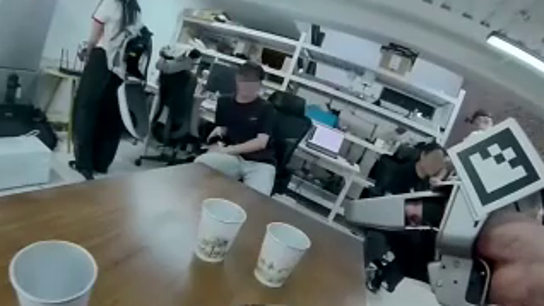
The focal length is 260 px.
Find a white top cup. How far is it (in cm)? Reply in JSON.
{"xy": [286, 245], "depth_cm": 37.6}
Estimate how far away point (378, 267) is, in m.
1.837
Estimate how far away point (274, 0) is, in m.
3.419
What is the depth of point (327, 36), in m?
4.000
